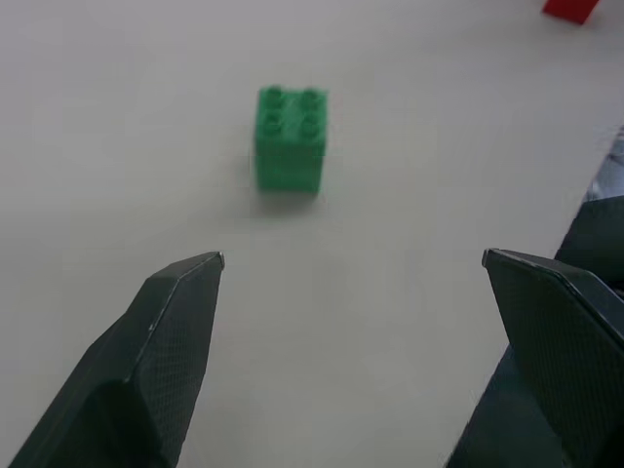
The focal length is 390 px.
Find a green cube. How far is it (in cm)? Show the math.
Location: (291, 117)
Edge pixels: (287, 189), (292, 90)
Size in pixels = √((292 − 287)² + (189 − 90)²) = 99 px
Physical size ≈ 4.5 cm
Depth = focal length × physical size ÷ size in pixels = 390 × 4.5 ÷ 99 = 17.7 cm
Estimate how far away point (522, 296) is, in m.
0.08
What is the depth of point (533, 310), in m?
0.08
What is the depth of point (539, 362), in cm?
7.7
